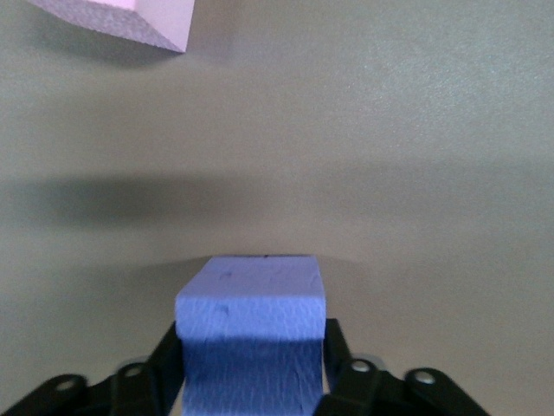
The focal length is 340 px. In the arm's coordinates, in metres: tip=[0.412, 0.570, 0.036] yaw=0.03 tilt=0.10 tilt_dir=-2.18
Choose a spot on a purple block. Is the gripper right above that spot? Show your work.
Purple block: pixel (252, 328)
Spot straight below the gripper: (257, 331)
Offset right in the picture ≈ 0.003 m
Offset up in the picture ≈ 0.022 m
Picture right, in the arm's axes = (cos(yaw), sin(yaw)) = (cos(0.03), sin(0.03)) = (1.000, 0.030)
Picture up, in the arm's axes = (-sin(yaw), cos(yaw)) = (-0.030, 1.000)
Move = offset right × picture right + offset up × picture up = 0.003 × (1.000, 0.030) + 0.022 × (-0.030, 1.000) = (0.002, 0.022) m
Goal = tip + move = (0.412, 0.570) + (0.002, 0.022) = (0.414, 0.592) m
Distance to move = √(0.002² + 0.022²) = 0.022 m
Lined up (within 0.02 m)? 0.022 ≥ 0.02, so no
